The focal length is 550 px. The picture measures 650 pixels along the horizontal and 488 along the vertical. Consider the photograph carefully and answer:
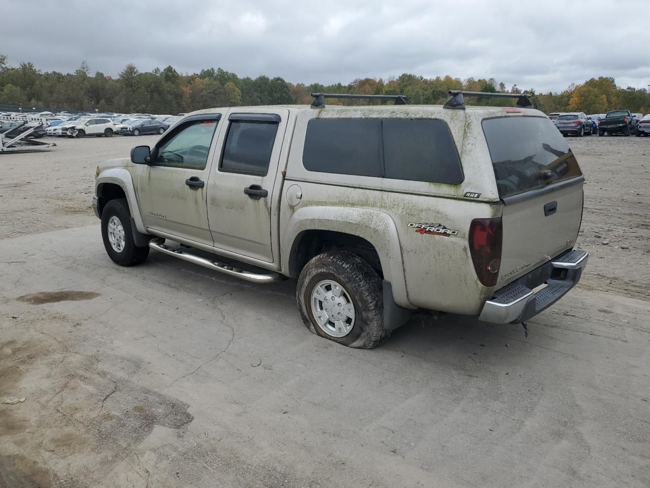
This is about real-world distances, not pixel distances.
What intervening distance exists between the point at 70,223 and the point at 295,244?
21.1 feet

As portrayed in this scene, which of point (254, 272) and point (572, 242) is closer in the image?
point (572, 242)

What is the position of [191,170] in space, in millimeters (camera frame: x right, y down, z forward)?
(-1342, -732, 5458)

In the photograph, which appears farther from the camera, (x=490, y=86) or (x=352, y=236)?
(x=490, y=86)

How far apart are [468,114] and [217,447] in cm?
268

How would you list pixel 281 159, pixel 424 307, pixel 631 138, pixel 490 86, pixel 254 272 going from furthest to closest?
pixel 490 86 → pixel 631 138 → pixel 254 272 → pixel 281 159 → pixel 424 307

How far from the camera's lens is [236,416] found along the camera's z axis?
138 inches

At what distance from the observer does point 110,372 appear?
13.4ft

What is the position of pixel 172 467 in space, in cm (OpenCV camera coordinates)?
(-84, 124, 302)

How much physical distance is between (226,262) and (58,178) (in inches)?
449

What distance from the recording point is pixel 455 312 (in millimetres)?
3838

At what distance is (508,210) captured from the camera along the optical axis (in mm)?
3602

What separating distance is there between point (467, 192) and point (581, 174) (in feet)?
5.39

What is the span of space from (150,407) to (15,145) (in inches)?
981

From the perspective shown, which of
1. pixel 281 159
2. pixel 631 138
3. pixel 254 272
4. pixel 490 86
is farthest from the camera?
pixel 490 86

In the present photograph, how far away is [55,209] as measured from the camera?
35.5ft

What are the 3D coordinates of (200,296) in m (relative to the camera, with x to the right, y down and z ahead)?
(-1.31, 0.55, 5.73)

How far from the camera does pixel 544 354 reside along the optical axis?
4.34 metres

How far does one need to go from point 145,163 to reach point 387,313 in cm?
329

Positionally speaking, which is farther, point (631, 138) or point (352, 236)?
point (631, 138)

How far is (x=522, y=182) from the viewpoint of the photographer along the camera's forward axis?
382cm

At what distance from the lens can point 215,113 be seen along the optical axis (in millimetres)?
5407

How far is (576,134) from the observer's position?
115 feet
